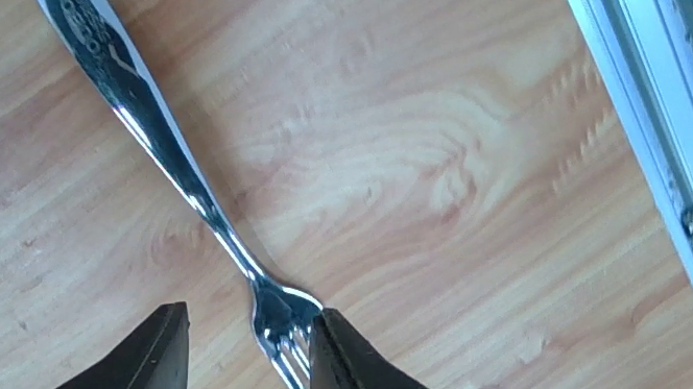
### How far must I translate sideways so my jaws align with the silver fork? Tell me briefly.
Approximately 4.0 cm left.

